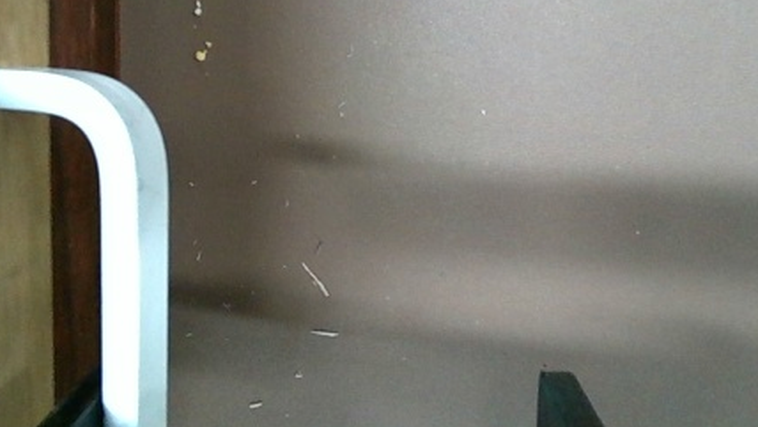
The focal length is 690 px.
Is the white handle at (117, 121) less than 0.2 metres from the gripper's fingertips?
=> yes
